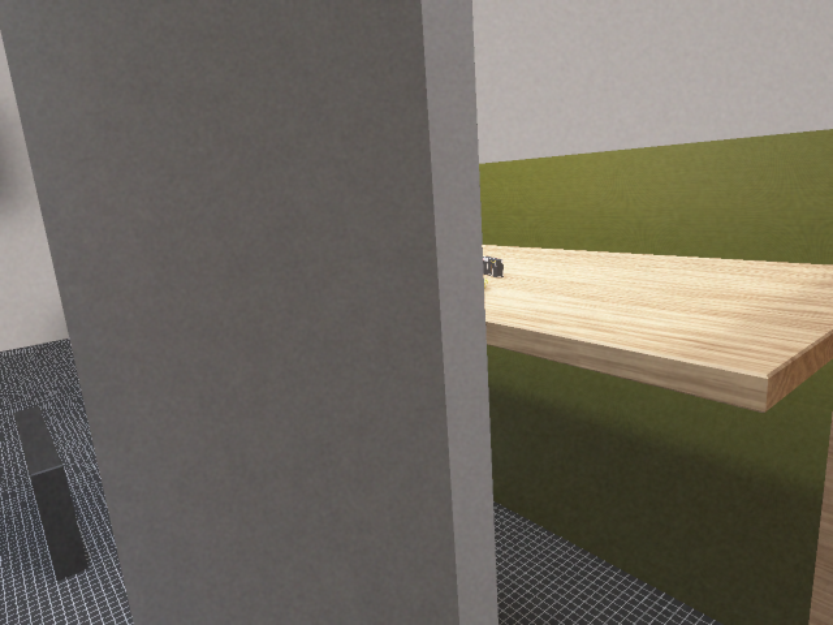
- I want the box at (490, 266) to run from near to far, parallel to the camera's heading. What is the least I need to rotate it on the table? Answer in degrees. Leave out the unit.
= 18
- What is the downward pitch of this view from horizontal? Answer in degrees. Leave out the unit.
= 13
